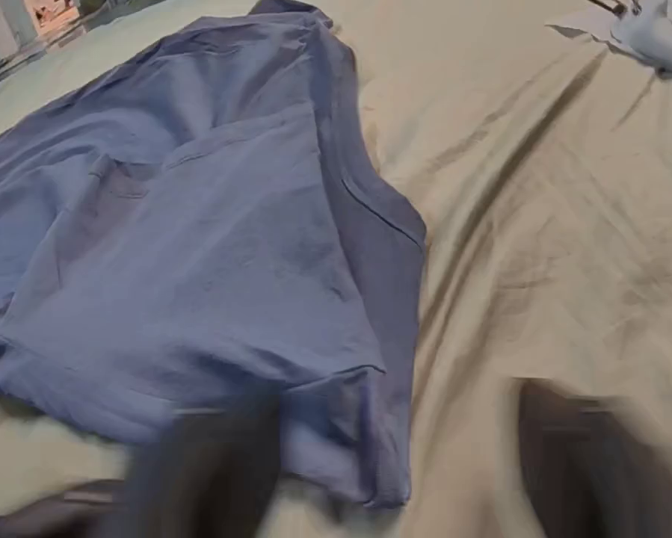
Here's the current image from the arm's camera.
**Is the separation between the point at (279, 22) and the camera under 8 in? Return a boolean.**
False

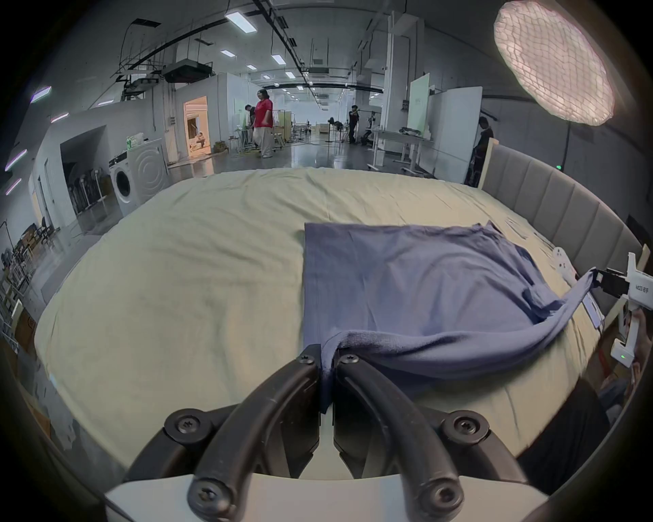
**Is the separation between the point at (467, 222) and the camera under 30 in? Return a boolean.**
True

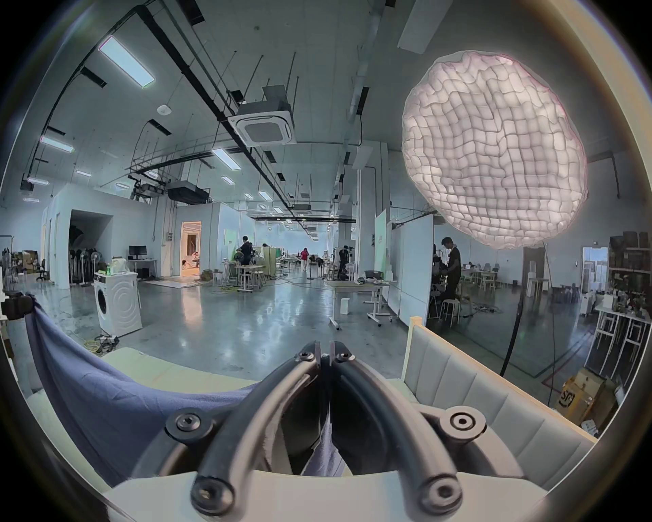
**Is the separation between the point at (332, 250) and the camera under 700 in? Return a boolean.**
True

